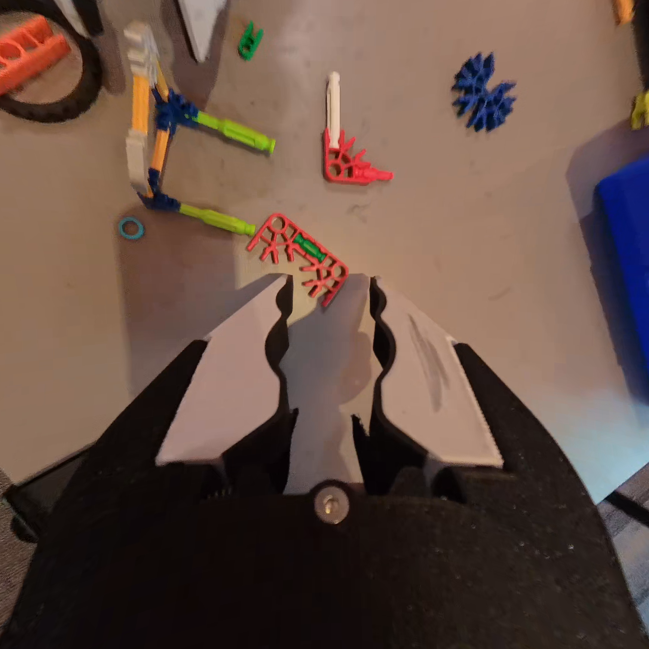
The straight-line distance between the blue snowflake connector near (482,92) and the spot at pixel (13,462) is 28.8 cm.
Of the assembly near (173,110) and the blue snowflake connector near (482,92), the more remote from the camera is the blue snowflake connector.
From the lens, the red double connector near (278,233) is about 14.5 cm away.
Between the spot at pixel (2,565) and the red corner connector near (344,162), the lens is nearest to the red corner connector near (344,162).
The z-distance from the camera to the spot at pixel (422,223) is 16.5 cm.
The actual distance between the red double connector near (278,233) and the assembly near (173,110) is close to 6.4 cm.
